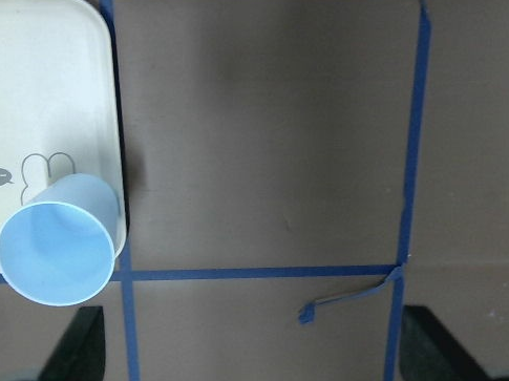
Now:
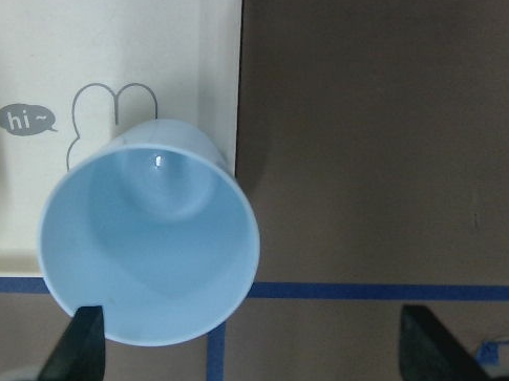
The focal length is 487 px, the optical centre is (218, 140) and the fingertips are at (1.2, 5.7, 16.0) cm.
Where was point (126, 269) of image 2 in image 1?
[54, 265]
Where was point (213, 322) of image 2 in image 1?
[95, 293]
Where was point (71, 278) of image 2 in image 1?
[19, 271]
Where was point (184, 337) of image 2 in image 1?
[80, 301]
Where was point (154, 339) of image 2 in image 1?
[64, 302]
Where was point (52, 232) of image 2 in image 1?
[5, 246]
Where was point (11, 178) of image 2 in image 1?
out of view
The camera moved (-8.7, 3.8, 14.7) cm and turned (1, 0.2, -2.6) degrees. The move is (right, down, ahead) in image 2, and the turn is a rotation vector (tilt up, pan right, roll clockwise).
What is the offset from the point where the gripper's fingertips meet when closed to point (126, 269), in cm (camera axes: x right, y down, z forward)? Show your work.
Same point in image 1: (54, 265)
Lens distortion: small
With the camera's turn undone = (54, 265) rotated by (-1, -0.2, 2.6) degrees = (46, 267)
Parallax in x = 46 - 126 = -80 px
Pixels from centre = 46 - 218 = -172 px
Depth = (focal length · move right - pixels from centre · move ahead) / parallax = (487 · (-8.7) - (-172) · 14.7) / (-80) = (-4236.9 - (-2528.4)) / (-80) = -1708.5 / (-80) = 21.4 cm
Right of the camera = (x - centre x) · depth / focal length = (126 - 218) · 21.4 / 487 = -4.0 cm
Down from the camera = (y - centre y) · depth / focal length = (269 - 140) · 21.4 / 487 = 5.7 cm
Offset = (right, down, depth) - fingertips = (-4.0, 5.7, 21.4) - (1.2, 5.7, 16.0) = (-5.2, 0.0, 5.4) cm
Between the fingers? no
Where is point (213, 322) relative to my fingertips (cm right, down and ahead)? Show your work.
Same point in image 1: (95, 293)
Lens distortion: small
With the camera's turn undone = (95, 293) rotated by (-1, -0.2, 2.6) degrees = (85, 297)
Parallax in x = 85 - 213 = -128 px
Pixels from centre = 85 - 218 = -133 px
Depth = (focal length · move right - pixels from centre · move ahead) / parallax = (487 · (-8.7) - (-133) · 14.7) / (-128) = (-4236.9 - (-1955.1)) / (-128) = -2281.8 / (-128) = 17.8 cm
Right of the camera = (x - centre x) · depth / focal length = (213 - 218) · 17.8 / 487 = -0.2 cm
Down from the camera = (y - centre y) · depth / focal length = (322 - 140) · 17.8 / 487 = 6.7 cm
Offset = (right, down, depth) - fingertips = (-0.2, 6.7, 17.8) - (1.2, 5.7, 16.0) = (-1.4, 1.0, 1.8) cm
Between the fingers? no
